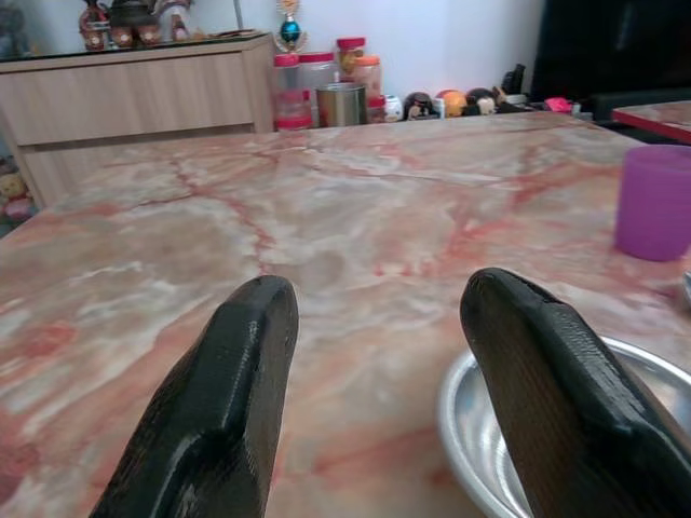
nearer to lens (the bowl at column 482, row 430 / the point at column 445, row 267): bowl at column 482, row 430
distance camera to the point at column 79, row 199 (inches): 24.1
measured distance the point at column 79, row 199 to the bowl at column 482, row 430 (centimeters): 62.5
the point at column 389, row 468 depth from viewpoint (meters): 0.215
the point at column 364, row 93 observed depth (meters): 1.258
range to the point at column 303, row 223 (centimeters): 47.8
